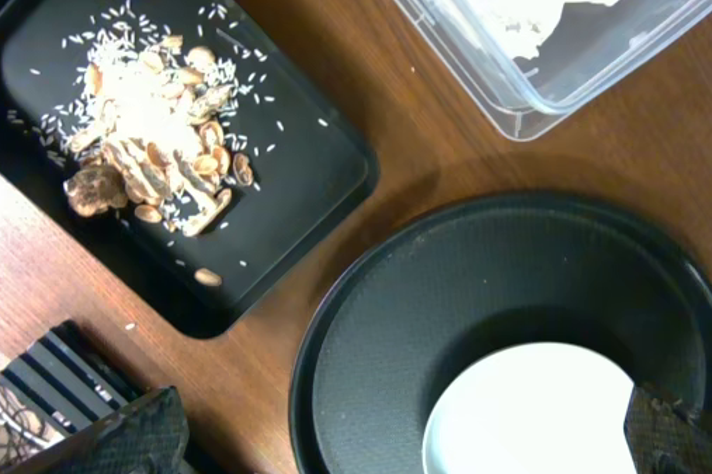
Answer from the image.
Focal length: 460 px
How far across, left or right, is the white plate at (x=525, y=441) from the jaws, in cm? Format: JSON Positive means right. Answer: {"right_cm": 9.8}
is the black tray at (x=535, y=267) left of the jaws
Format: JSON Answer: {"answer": false}
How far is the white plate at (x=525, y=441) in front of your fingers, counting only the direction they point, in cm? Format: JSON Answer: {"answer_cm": 20.3}
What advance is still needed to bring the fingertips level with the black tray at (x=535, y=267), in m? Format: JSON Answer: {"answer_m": 0.245}
